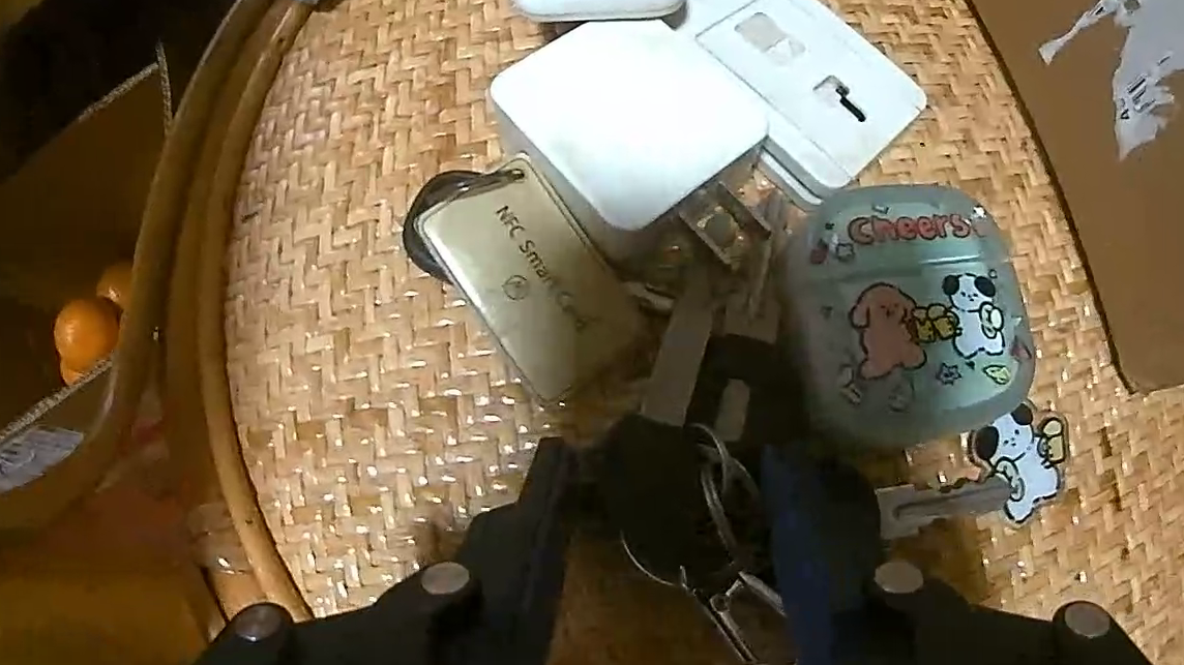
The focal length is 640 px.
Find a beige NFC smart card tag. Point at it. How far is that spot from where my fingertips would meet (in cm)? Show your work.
Where the fingertips would meet: pixel (669, 462), depth: about 13.1 cm
Beige NFC smart card tag: pixel (536, 292), depth: about 13.7 cm
Ahead = object depth - fingertip depth = 13.7 - 13.1 = 0.6 cm
Right of the fingertips: about -2.9 cm
Down from the fingertips: about -3.6 cm
Distance = sqrt(ahead^2 + right^2 + down^2) = sqrt(0.6^2 + (-2.9)^2 + (-3.6)^2) = 4.7 cm
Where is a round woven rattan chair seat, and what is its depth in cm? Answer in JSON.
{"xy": [371, 405], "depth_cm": 13.5}
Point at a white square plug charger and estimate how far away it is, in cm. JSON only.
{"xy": [634, 137], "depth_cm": 13.6}
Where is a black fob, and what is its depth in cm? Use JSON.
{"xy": [697, 499], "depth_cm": 12.1}
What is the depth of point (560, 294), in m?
0.14
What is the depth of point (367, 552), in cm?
12.6
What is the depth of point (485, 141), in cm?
16.0
